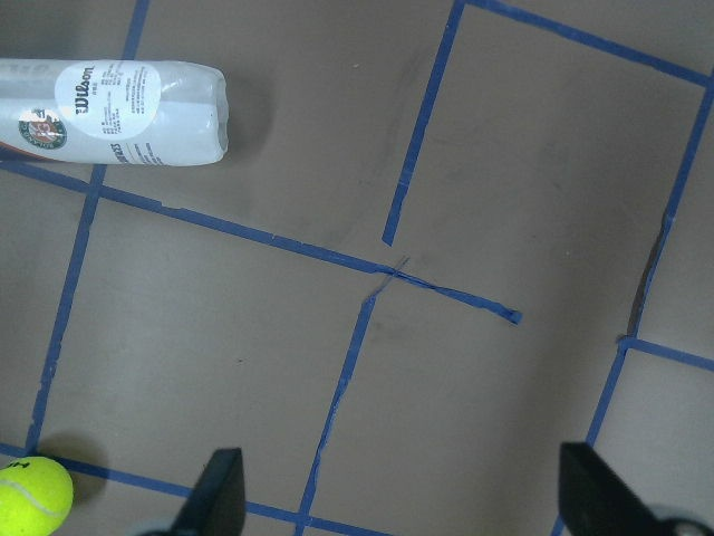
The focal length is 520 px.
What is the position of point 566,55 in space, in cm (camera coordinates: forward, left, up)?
(44.0, -17.6, 18.1)

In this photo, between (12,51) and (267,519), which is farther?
(267,519)

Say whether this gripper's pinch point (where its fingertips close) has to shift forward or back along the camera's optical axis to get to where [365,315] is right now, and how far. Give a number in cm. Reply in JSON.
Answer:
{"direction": "forward", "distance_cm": 29.5}

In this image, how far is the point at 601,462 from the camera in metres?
0.131

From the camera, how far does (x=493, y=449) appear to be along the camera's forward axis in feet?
1.574

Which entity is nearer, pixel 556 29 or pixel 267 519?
pixel 556 29

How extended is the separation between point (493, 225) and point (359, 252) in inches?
4.71

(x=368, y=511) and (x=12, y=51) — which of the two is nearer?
(x=12, y=51)

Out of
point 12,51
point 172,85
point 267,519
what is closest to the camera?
point 172,85

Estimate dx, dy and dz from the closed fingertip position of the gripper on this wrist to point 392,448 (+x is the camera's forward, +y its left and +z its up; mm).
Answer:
(312, -18, -106)

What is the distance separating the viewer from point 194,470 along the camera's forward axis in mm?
462

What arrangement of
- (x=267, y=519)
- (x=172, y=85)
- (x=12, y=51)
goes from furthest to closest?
(x=267, y=519)
(x=12, y=51)
(x=172, y=85)

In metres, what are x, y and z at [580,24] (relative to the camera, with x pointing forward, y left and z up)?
(0.437, -0.187, 0.206)

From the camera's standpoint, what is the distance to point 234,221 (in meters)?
0.438

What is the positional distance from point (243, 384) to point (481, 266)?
23.3 cm

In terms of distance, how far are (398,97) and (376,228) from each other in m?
0.110

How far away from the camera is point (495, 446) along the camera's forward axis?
0.480 m

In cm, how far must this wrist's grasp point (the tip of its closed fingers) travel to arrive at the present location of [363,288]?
29.5

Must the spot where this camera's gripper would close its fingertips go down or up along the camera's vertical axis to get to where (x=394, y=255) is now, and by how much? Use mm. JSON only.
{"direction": "up", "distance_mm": 69}

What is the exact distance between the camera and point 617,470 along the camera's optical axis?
0.492 meters

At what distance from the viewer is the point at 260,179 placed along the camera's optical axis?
0.435 meters

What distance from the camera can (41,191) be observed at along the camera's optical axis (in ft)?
1.394

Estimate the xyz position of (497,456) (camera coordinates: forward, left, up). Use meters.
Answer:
(0.481, -0.128, -0.174)

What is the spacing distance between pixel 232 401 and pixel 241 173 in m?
0.198

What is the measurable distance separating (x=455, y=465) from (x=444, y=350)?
11.0 cm

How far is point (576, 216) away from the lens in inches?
18.04

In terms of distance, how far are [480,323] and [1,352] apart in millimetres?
413
